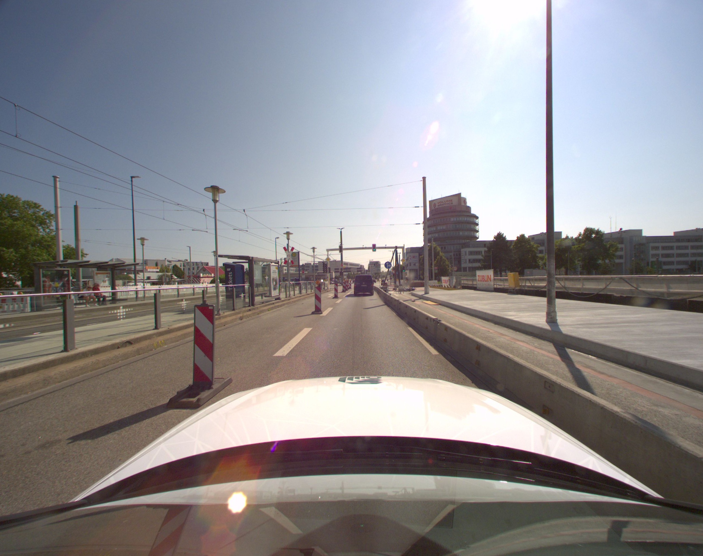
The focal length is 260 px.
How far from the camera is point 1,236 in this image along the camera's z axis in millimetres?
44693

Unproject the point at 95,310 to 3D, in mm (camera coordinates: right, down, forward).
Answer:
(-13045, 1704, 13140)

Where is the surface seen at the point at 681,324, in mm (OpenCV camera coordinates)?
(7913, 1142, 6396)

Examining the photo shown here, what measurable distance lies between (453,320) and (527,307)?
3630 mm

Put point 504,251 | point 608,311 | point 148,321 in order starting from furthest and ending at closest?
point 504,251
point 608,311
point 148,321

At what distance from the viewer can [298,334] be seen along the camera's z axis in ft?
23.7

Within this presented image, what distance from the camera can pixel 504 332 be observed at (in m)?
7.54

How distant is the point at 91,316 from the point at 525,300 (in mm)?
19879

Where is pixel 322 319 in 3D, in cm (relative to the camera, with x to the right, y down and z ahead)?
(-130, 161, 1007)

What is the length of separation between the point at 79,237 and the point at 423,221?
37.3 m

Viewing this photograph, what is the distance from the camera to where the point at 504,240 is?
7675cm

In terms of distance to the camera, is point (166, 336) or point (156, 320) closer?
point (166, 336)

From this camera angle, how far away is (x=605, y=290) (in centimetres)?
1164

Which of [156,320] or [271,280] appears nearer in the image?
[156,320]

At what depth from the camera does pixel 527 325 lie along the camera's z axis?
7495 mm

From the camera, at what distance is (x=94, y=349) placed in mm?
4867

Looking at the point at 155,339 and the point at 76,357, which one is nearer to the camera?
the point at 76,357

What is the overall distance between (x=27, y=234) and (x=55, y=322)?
198 ft

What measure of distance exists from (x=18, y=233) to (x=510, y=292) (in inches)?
3005

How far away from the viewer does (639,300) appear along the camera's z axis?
10163 mm

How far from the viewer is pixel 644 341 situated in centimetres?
517

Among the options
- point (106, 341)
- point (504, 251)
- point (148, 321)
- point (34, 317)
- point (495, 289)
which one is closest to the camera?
point (106, 341)

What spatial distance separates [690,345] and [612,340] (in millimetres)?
1047
